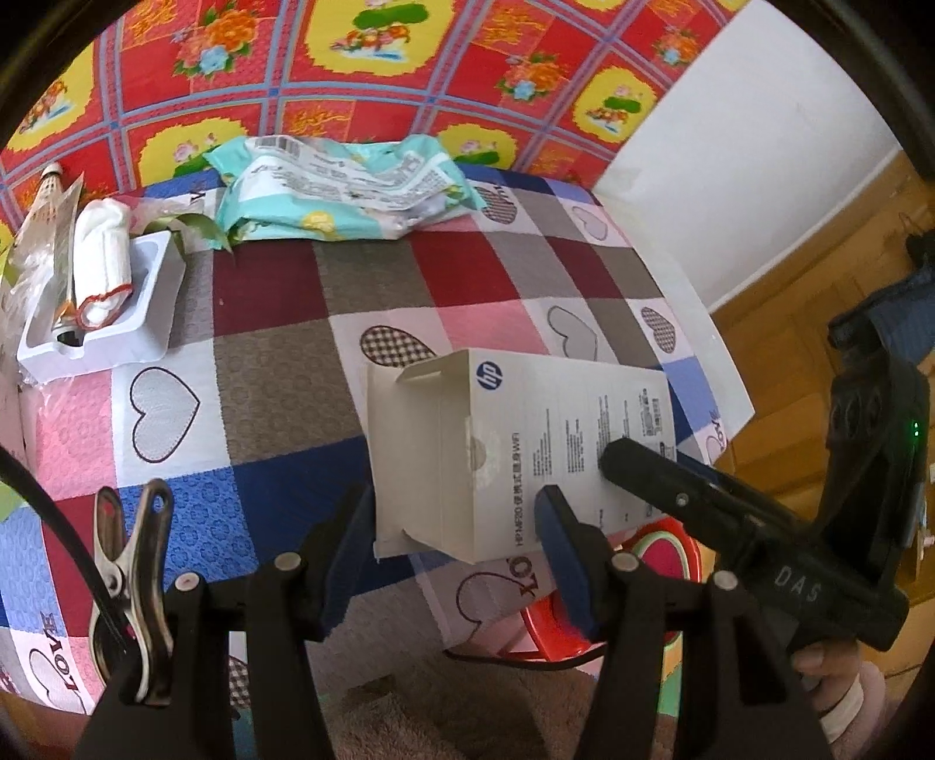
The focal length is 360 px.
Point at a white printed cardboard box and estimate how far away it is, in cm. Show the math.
Location: (540, 431)
Edge pixels: (516, 353), (528, 551)
Apparent span = sqrt((528 - 516)**2 + (551 - 353)**2) = 198 px
Actual span ~ 6.7 cm
Distance = focal length * actual span / apparent span = 360 * 6.7 / 198 = 12.2 cm
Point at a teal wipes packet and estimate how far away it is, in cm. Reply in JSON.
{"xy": [316, 188], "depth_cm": 19.5}
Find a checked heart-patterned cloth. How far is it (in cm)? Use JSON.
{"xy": [248, 415], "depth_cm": 16.2}
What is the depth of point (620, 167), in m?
0.398
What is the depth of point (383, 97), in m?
0.226
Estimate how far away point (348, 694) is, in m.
0.126
